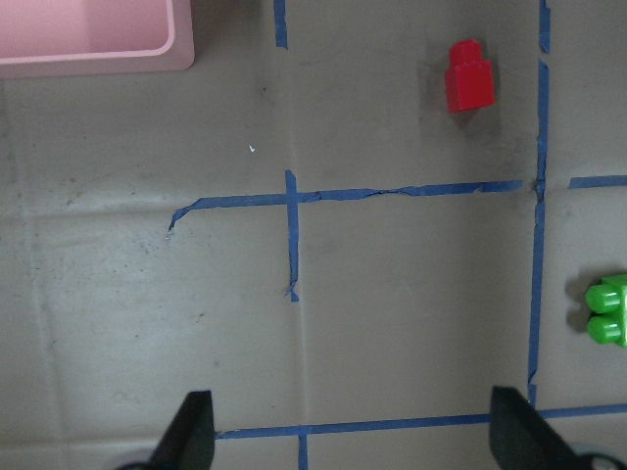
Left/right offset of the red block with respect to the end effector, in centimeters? Looks like 11.6 centimeters right.
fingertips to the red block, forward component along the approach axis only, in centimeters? 24.3 centimeters forward.
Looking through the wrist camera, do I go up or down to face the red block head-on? Should be up.
